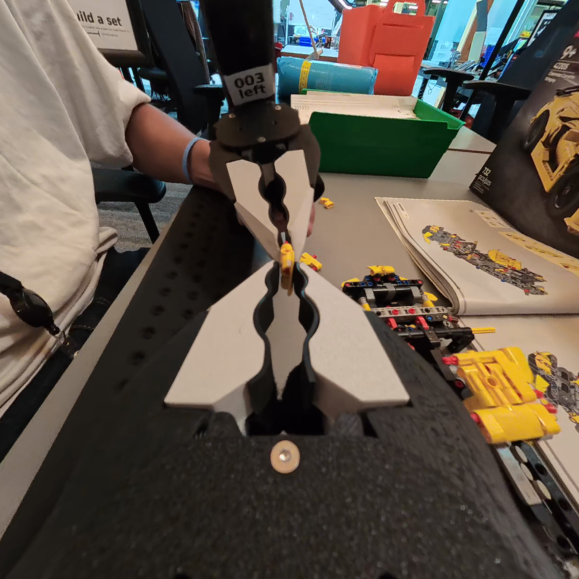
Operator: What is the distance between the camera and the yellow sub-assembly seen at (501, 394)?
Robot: about 5.3 in
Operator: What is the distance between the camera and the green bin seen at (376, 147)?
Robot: about 18.1 in
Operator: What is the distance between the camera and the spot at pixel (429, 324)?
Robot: about 8.7 in
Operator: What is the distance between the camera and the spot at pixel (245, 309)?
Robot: about 3.8 in
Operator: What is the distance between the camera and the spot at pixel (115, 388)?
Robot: about 6.2 in
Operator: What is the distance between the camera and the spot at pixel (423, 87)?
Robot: about 137.4 in
